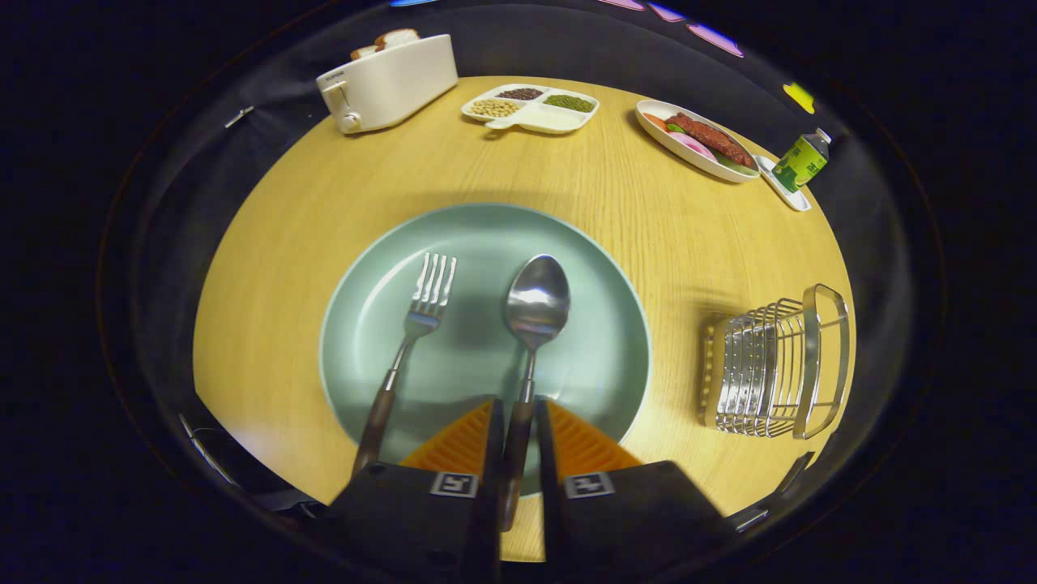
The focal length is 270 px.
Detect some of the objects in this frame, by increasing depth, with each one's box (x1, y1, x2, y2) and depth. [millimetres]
light green plate: [319, 204, 651, 462]; 156 mm
silver fork: [352, 252, 456, 475]; 168 mm
white divided dish: [461, 84, 600, 134]; 239 mm

